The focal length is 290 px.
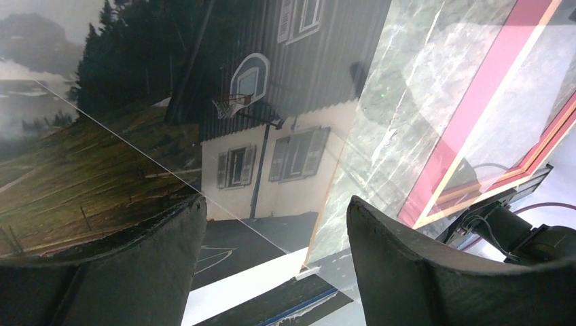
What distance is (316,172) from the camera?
0.622 feet

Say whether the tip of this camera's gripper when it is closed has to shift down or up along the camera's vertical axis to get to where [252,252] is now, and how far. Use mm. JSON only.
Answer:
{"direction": "down", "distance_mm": 43}

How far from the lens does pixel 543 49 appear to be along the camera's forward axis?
27.4 centimetres

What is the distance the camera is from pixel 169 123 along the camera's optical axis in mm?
119

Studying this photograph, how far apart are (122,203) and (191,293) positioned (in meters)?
0.091

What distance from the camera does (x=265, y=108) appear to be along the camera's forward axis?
13.9 cm

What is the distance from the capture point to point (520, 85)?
0.294m

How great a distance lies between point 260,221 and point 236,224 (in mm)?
17

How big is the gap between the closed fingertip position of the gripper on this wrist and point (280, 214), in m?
0.048

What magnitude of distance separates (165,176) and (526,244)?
0.524m

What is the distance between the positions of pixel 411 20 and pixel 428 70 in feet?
0.151

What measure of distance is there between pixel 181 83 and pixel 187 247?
66 millimetres

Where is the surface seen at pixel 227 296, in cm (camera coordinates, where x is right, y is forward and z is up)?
(-4.4, 21.5, -9.7)

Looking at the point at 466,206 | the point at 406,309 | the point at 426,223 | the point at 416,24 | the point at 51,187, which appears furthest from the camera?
the point at 466,206

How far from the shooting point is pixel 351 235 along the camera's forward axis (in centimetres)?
13.8

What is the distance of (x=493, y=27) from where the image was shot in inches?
8.25

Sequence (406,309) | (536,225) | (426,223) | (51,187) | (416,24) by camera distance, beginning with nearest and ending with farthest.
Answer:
(406,309), (51,187), (416,24), (426,223), (536,225)

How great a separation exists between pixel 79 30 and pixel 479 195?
44.2cm

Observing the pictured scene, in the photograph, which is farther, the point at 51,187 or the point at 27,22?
the point at 51,187

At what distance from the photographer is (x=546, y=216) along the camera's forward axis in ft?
2.175

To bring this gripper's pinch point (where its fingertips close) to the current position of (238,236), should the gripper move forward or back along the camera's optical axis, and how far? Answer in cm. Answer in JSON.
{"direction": "forward", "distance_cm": 3.5}

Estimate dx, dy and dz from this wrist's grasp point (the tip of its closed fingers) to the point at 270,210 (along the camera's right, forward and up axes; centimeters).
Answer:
(-0.5, 3.7, -1.1)

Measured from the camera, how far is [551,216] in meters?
0.655

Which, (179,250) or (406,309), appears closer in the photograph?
(406,309)

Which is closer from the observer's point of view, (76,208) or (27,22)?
(27,22)

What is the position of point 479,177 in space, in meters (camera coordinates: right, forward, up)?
(0.261, 0.396, -0.017)

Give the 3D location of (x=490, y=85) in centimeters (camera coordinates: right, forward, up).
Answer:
(15.9, 22.6, 6.2)
